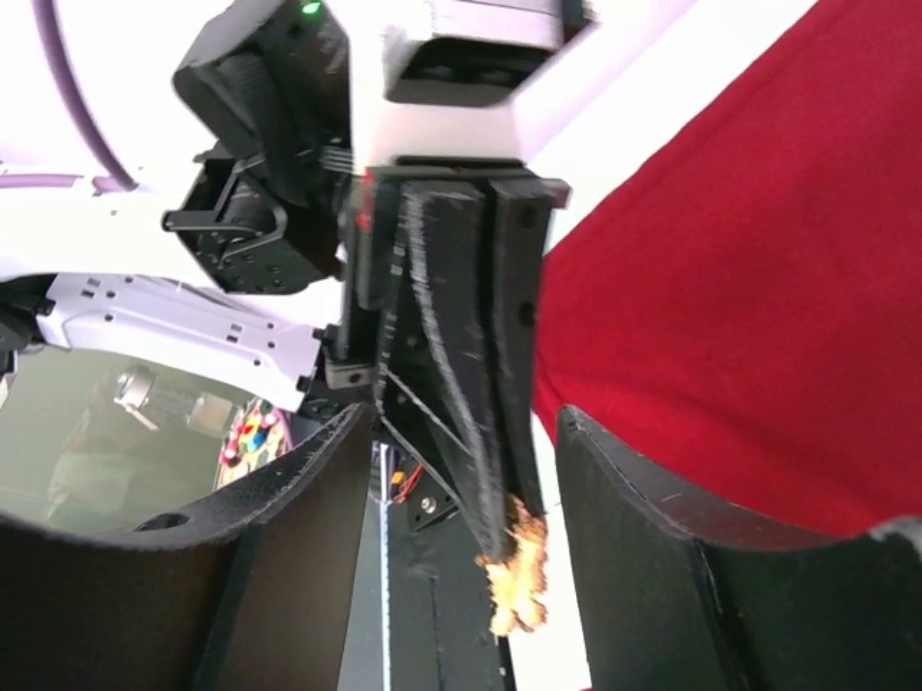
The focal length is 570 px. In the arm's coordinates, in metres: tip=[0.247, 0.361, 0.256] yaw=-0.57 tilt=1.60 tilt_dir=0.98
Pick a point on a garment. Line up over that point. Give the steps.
Garment: at (731, 315)
Spot straight below the gripper: (796, 605)
Gap right in the picture: about 0.027 m (measured parallel to the ground, though from here the point appears left of the landing spot)
Gap up in the picture: about 0.175 m
Picture right, in the arm's axes = (cos(yaw), sin(yaw)) = (cos(-0.57), sin(-0.57)) = (0.842, -0.540)
Picture up, in the arm's axes = (-sin(yaw), cos(yaw)) = (0.540, 0.842)
Move = gap right * picture right + gap up * picture up = 0.027 * (0.842, -0.540) + 0.175 * (0.540, 0.842) = (0.117, 0.133) m
Goal = tip + move = (0.247, 0.361) + (0.117, 0.133) = (0.364, 0.494) m
Length of the move = sqrt(0.117^2 + 0.133^2) = 0.177 m
Lined up before moving (within 0.02 m)? 0.177 >= 0.02, so no
